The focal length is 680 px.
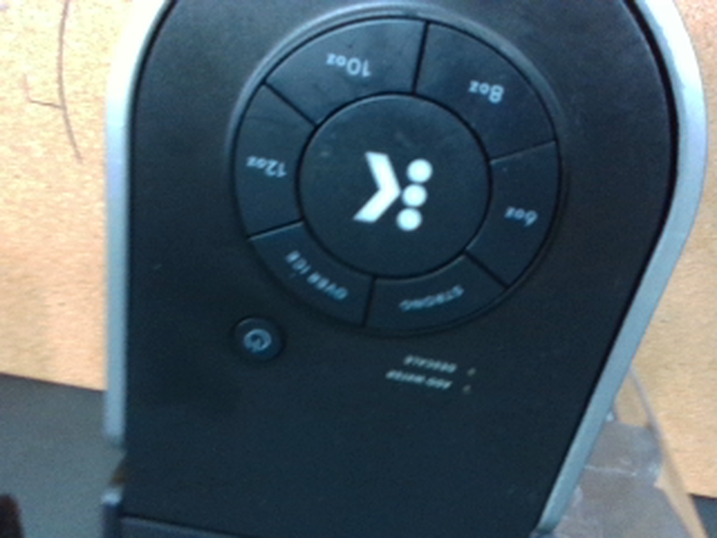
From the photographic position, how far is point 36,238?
0.508 metres

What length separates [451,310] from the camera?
0.150 m

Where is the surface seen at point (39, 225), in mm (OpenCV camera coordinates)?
(-241, -31, 503)

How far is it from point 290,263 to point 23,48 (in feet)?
1.282

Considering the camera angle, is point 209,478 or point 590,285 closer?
point 590,285

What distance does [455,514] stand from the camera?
0.178 metres

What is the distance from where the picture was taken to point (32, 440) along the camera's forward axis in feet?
1.649

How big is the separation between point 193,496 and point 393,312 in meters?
0.080

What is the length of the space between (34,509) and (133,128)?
0.401 m

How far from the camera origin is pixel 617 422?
11.49 inches

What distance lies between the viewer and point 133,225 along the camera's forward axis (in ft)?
0.488

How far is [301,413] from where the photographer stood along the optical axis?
0.168 meters

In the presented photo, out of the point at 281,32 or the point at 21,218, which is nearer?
the point at 281,32

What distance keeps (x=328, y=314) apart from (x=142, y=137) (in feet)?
0.177

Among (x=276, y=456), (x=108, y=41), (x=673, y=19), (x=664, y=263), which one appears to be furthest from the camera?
(x=108, y=41)

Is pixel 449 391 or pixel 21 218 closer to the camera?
pixel 449 391

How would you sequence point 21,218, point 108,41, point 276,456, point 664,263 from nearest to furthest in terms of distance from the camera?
1. point 664,263
2. point 276,456
3. point 108,41
4. point 21,218

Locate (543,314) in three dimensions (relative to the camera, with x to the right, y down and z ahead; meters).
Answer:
(0.038, 0.010, 0.150)

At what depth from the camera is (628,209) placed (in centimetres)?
13.8

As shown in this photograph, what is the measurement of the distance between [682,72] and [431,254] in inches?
2.27

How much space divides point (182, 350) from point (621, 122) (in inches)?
4.26

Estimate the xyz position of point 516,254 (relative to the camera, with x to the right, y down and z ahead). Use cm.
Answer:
(3.1, -0.3, 14.3)

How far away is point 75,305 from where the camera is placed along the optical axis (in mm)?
532
